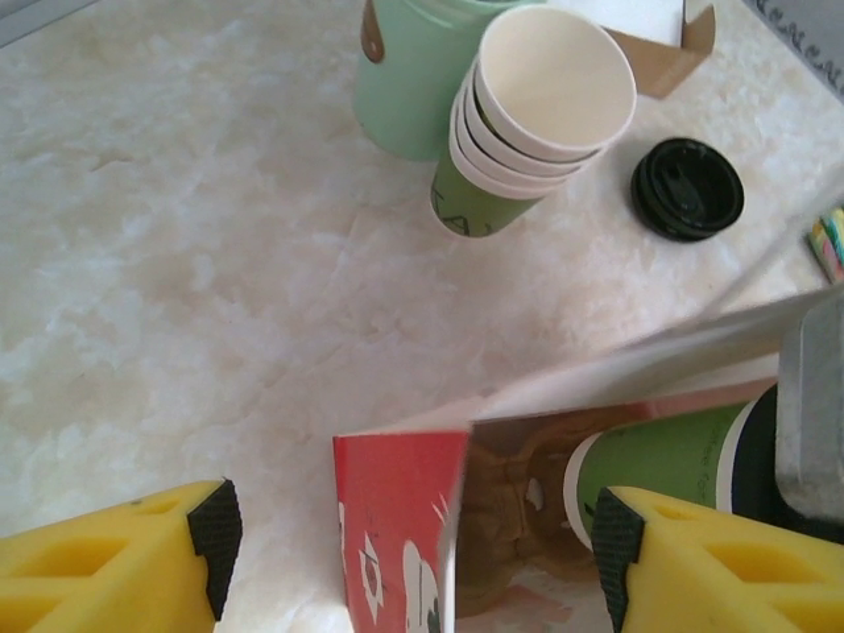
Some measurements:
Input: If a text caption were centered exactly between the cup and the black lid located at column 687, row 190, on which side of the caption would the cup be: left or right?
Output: left
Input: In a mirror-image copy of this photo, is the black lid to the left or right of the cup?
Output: left
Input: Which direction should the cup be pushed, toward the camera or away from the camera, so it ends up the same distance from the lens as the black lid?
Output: away from the camera
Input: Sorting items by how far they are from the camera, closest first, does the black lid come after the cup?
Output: yes
